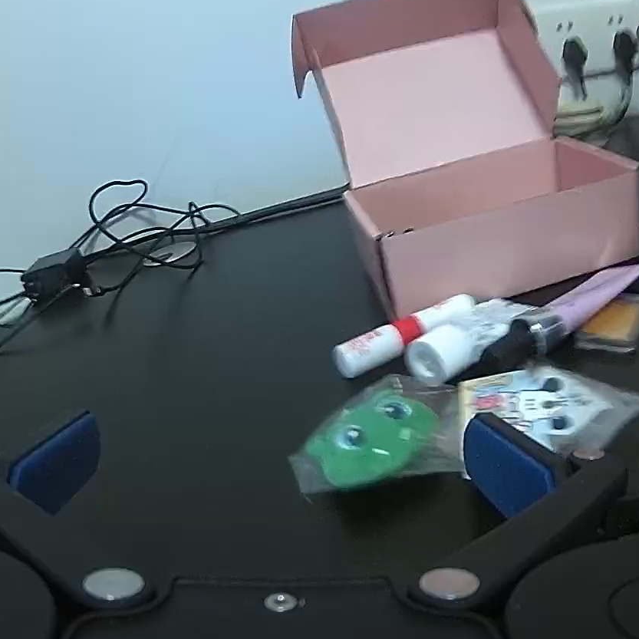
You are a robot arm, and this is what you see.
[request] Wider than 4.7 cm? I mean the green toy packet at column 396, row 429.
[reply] yes
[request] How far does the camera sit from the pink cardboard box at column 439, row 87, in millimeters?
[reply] That's 426 mm.
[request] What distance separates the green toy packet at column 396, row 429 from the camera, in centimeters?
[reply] The camera is 21.4 cm from the green toy packet at column 396, row 429.
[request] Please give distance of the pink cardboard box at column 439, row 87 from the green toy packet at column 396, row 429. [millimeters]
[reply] Straight line: 310 mm.
